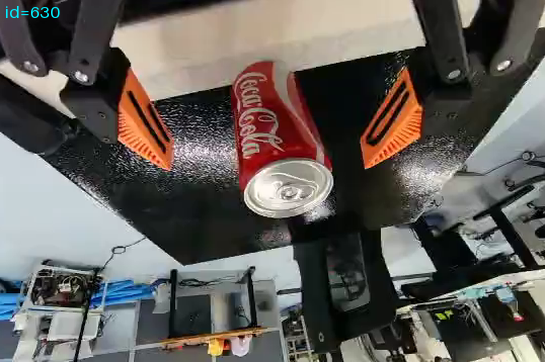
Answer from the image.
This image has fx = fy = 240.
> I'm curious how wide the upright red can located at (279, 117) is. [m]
0.050
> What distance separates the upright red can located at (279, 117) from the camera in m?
0.143
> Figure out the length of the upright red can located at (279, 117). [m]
0.116
